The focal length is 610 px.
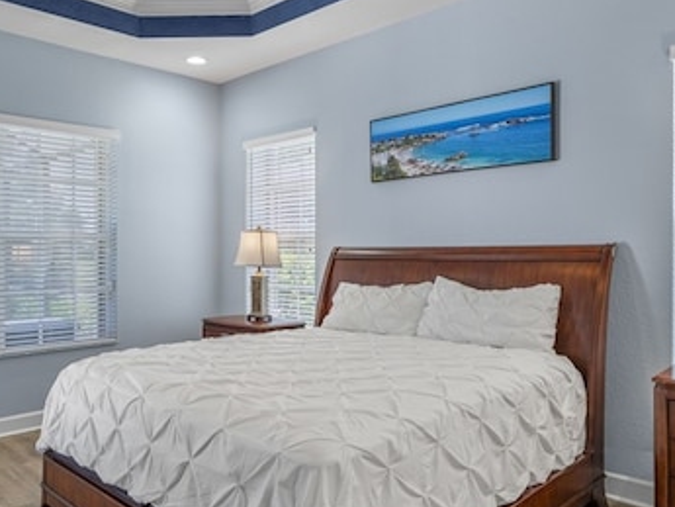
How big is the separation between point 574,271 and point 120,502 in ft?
8.11

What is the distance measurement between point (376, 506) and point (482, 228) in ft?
7.83

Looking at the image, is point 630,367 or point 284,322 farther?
point 284,322

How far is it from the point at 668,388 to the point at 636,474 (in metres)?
0.83

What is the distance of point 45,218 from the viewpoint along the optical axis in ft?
14.4

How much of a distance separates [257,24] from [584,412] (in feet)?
10.8

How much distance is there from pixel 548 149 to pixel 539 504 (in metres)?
1.91

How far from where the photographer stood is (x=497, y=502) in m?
2.28

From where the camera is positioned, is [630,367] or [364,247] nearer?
[630,367]

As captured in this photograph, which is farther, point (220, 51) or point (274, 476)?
point (220, 51)

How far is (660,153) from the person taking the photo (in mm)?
3120

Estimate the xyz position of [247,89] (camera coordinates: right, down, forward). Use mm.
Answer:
(-800, -1450, 5320)

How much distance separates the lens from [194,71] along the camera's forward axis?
17.1 ft

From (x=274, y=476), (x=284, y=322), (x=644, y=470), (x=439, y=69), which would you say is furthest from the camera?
(x=284, y=322)

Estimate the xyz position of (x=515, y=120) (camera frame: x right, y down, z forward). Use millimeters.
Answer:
(1039, -782, 3624)

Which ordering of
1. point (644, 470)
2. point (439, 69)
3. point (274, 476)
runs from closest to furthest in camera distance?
point (274, 476), point (644, 470), point (439, 69)

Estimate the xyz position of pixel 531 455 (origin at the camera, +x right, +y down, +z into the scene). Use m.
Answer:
(0.78, 0.81, 2.49)

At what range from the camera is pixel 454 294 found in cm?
353

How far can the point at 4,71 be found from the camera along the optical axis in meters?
4.16

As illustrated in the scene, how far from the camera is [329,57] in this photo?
15.3 ft

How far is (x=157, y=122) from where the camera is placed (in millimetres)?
5089

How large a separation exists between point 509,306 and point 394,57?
1.97 meters

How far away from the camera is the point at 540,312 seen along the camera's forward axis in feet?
10.5
